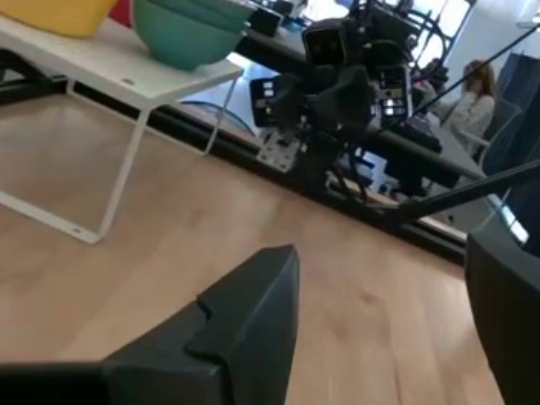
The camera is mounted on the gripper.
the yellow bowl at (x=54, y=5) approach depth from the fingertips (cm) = 31.0
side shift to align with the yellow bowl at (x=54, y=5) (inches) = left: 9.1
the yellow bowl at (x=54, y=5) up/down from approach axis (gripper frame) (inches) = up: 1.6
